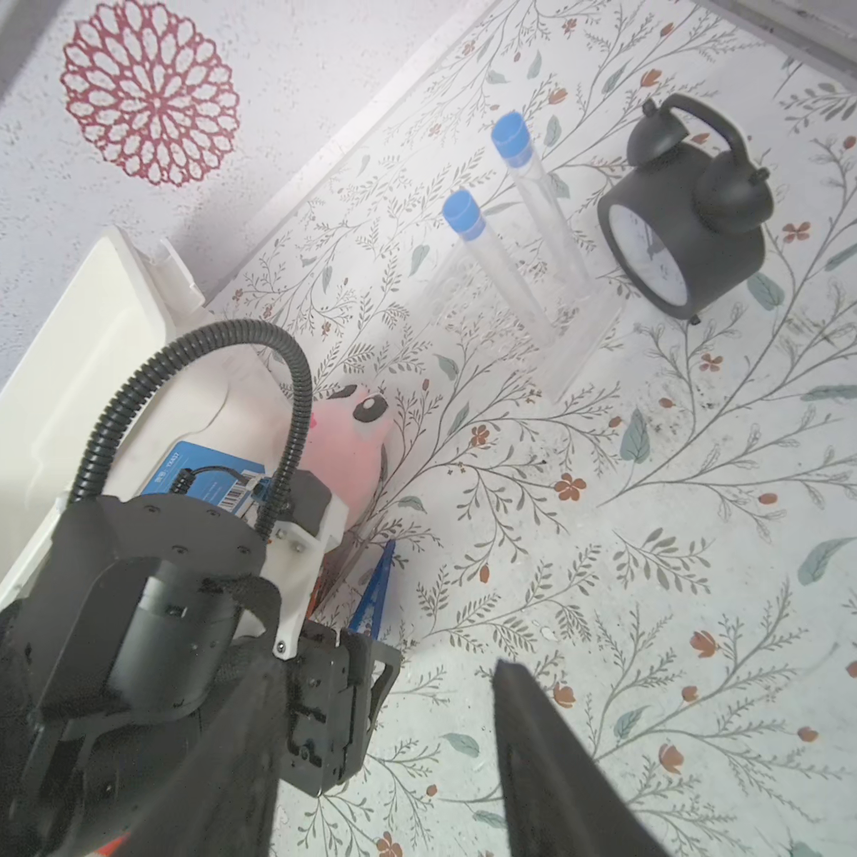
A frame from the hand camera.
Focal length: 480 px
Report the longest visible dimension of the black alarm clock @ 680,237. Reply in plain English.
A ruler laid along the black alarm clock @ 680,237 would read about 4.5 inches.
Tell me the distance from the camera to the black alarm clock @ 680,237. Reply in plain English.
From the look of it, the black alarm clock @ 680,237 is 9.6 inches from the camera.
